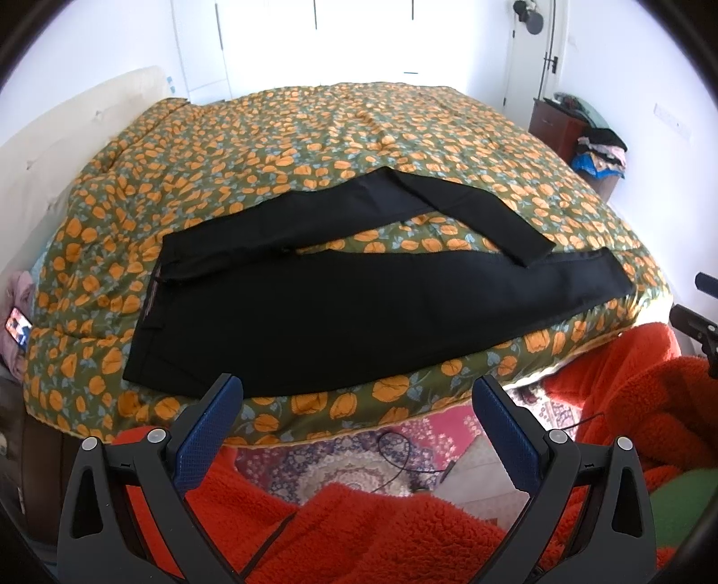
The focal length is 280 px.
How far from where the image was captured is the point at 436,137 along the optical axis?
29.84 inches

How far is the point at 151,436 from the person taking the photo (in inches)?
2.38

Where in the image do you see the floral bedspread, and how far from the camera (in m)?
(341, 134), 0.779 m

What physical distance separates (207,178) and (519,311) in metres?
0.824

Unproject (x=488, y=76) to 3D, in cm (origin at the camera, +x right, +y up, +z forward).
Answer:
(140.0, 229.9, 194.2)

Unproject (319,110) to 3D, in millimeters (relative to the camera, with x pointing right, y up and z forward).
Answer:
(-156, 815, 1008)

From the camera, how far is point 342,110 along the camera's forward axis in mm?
976

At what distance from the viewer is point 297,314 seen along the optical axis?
37.2 cm

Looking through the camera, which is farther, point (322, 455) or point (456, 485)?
point (322, 455)

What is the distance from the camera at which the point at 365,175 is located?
59.7 cm

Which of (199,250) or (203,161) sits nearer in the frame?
(199,250)

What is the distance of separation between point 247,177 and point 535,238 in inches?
27.51

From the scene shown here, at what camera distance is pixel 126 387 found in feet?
0.998

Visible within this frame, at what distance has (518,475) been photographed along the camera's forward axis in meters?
0.065

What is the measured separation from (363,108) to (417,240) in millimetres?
876

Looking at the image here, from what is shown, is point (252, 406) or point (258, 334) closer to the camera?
point (252, 406)

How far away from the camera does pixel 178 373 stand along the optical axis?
12.46 inches

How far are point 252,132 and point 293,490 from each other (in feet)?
3.993
